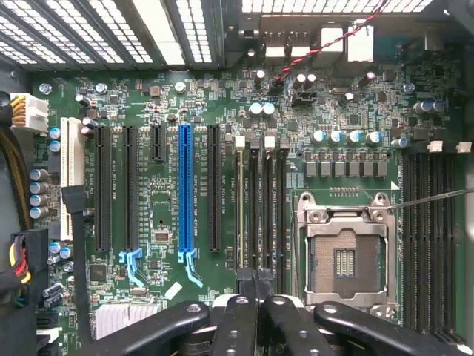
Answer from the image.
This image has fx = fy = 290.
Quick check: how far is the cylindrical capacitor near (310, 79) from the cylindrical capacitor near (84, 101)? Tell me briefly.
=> Roughly 0.163 m in a straight line.
